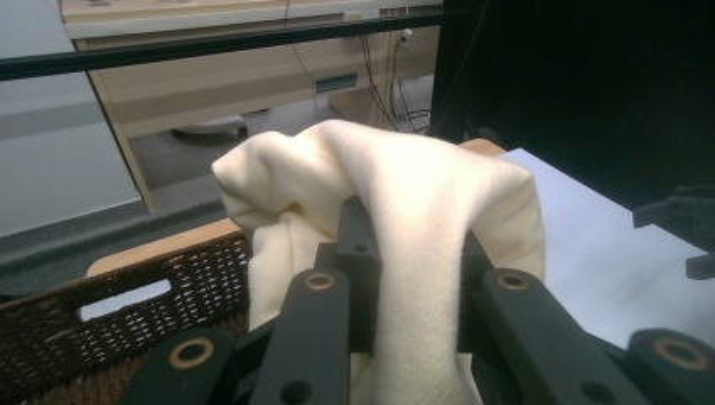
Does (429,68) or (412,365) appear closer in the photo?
(412,365)

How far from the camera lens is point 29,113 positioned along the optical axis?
1090 mm

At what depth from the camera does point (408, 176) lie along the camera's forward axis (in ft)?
0.301

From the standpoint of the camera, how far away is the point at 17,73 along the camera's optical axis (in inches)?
33.06

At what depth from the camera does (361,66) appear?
1.660 meters

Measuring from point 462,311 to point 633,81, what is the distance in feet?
4.085

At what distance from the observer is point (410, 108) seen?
6.826 feet

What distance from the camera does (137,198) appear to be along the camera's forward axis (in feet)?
4.638

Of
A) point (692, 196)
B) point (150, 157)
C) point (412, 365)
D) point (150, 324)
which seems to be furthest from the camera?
point (150, 157)

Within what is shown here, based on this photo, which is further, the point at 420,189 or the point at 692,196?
the point at 692,196

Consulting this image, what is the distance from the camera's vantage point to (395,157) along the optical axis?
9.6 centimetres

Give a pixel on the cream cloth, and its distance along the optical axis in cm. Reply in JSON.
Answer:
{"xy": [405, 220], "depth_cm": 8.5}

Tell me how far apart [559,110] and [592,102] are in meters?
0.123

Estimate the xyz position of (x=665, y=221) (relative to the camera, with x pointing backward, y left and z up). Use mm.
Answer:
(-420, -359, -23)

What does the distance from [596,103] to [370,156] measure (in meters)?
1.290

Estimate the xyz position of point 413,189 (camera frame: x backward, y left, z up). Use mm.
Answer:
(-89, -14, 3)

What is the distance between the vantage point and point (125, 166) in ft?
4.333
